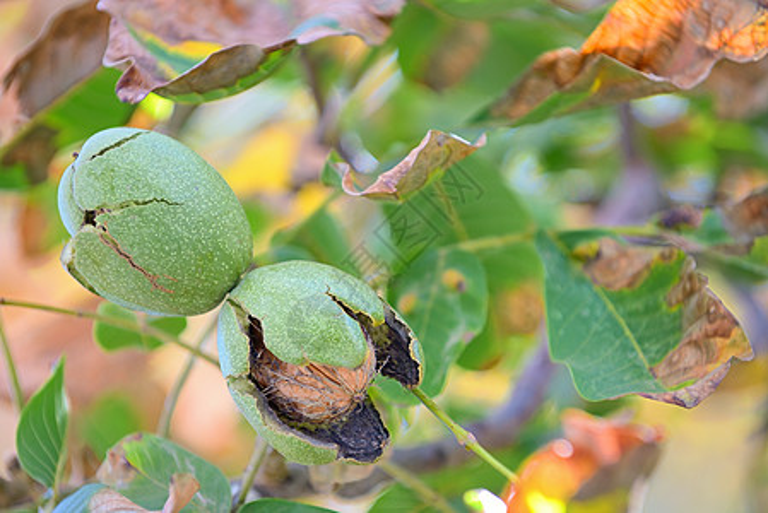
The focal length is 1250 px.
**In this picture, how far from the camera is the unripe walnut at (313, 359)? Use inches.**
10.3

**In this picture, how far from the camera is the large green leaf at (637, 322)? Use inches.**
12.6

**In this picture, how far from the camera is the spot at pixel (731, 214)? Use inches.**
13.8

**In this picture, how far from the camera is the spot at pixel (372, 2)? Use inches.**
12.3

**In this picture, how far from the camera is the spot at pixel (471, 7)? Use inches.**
14.1

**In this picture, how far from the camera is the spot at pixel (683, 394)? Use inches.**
11.4

